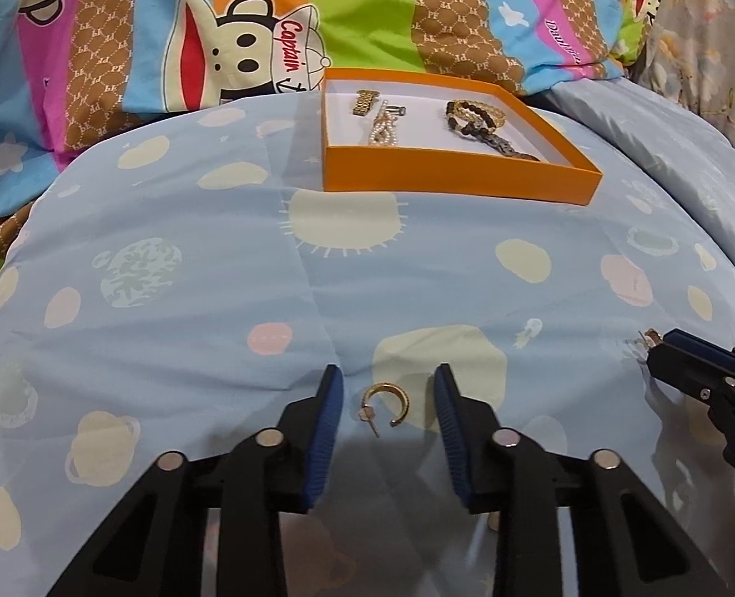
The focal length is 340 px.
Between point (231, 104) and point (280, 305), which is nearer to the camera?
point (280, 305)

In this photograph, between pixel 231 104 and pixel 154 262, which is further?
pixel 231 104

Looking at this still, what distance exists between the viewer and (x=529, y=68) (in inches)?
14.65

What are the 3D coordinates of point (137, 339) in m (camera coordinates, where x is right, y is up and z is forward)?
(-0.105, -0.019, 0.129)

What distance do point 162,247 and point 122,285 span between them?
0.104ft

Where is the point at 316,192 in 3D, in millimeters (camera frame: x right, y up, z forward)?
(-31, 62, 195)

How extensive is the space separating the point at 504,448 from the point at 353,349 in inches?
3.04

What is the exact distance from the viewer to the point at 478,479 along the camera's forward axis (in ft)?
0.22

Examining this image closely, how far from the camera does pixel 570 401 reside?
0.408ft

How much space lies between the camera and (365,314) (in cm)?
14.8

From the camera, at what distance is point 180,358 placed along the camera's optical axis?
0.13 meters

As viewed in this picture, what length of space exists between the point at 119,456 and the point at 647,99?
104.8 centimetres

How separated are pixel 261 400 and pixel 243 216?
0.11 meters

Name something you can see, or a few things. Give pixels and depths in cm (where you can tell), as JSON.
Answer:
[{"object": "striped cartoon-monkey pillow", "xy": [220, 35], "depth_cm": 27.9}, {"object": "orange box", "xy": [459, 181], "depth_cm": 19.8}, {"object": "gold hoop earring", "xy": [388, 405]}, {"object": "pearl strand", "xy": [382, 131]}]

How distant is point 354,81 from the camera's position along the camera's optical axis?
313 mm

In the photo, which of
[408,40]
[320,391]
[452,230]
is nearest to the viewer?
[320,391]

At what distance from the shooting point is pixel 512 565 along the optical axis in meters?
0.04

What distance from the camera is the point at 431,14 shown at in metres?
0.35
